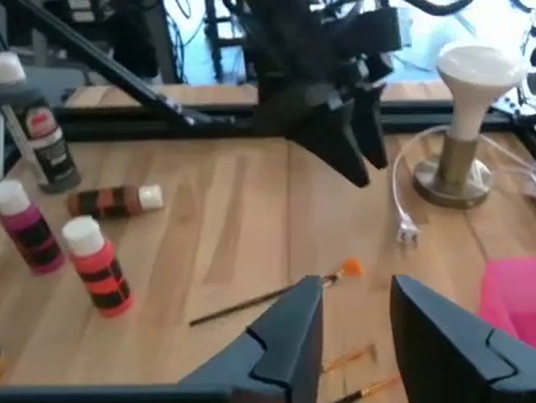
Seen from the camera, the purple bottle at pixel <20, 215> lies at a depth of 0.397m.
At full length, the purple bottle at pixel <20, 215> measures close to 0.099m.
